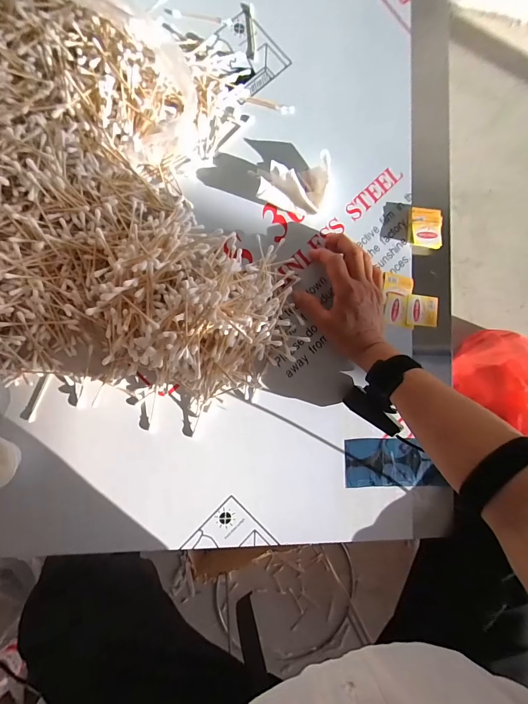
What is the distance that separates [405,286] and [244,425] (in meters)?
0.27

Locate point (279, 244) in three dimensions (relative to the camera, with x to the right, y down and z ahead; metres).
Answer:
(0.020, -0.135, 0.421)

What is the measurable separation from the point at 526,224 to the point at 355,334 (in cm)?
88.8

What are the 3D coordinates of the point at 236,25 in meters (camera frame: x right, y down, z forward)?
(-0.035, -0.419, 0.430)

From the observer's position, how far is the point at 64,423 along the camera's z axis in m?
0.38

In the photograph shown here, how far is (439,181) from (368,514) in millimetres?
463

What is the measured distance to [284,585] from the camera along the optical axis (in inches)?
32.88

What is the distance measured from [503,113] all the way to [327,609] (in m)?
1.49

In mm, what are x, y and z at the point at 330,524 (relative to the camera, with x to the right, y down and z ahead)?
(80, 209, 406)

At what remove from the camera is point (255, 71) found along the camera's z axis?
0.43 m

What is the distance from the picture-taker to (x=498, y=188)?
3.138 ft

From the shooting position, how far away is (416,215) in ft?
1.45

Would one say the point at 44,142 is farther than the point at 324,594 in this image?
No

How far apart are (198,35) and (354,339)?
0.42 metres

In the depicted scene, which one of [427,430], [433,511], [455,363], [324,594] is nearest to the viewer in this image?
[427,430]

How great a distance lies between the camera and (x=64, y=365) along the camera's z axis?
1.231 feet

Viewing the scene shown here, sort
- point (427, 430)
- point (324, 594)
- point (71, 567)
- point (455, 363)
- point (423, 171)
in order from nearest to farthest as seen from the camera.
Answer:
point (427, 430), point (71, 567), point (423, 171), point (324, 594), point (455, 363)

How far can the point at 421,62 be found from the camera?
0.51m

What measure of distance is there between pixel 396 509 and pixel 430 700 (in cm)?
24.9

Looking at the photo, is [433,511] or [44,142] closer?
[44,142]

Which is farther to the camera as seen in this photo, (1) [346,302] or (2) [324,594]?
(2) [324,594]

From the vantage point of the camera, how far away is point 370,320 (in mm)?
391

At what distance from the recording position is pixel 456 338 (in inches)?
35.96
